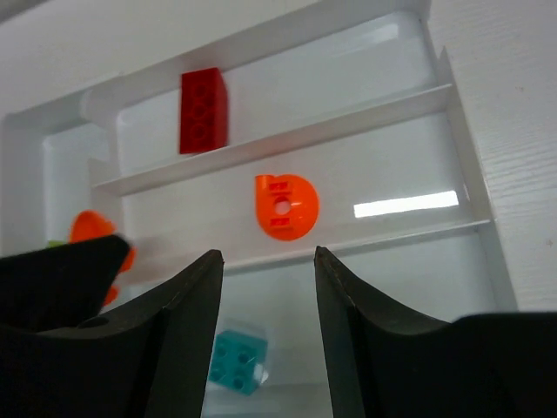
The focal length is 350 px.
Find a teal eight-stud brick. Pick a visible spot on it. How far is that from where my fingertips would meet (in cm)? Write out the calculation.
Where the fingertips would meet: pixel (268, 256), depth: about 14.9 cm
Teal eight-stud brick: pixel (238, 352), depth: about 22.2 cm
Forward = object depth - fingertip depth = 22.2 - 14.9 = 7.3 cm
Right of the fingertips: about -2.2 cm
Down from the fingertips: about 7.2 cm
Distance = sqrt(forward^2 + right^2 + down^2) = sqrt(7.3^2 + (-2.2)^2 + 7.2^2) = 10.5 cm
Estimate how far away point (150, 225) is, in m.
0.280
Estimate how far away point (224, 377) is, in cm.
22.3
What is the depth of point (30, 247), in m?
0.298
